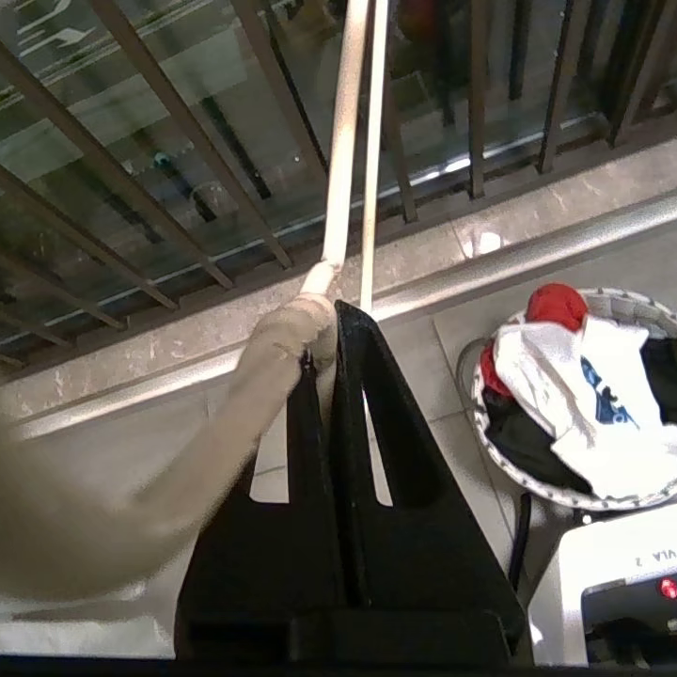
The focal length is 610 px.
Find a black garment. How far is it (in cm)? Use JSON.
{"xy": [514, 433], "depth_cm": 99.0}
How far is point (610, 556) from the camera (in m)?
0.97
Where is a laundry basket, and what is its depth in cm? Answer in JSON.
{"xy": [623, 307], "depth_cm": 98.1}
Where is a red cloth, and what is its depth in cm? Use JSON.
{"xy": [557, 302], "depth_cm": 97.6}
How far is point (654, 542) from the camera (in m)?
0.96
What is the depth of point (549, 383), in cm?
94.1
